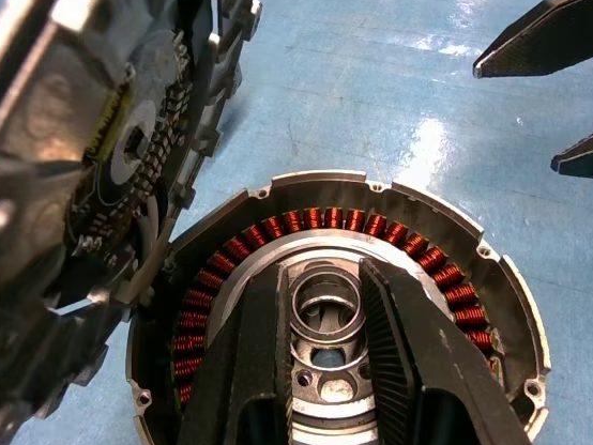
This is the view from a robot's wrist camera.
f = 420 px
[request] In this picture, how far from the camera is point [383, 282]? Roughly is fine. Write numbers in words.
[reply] nine centimetres
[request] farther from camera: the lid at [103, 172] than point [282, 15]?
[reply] no
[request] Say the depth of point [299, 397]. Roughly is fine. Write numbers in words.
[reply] nine centimetres
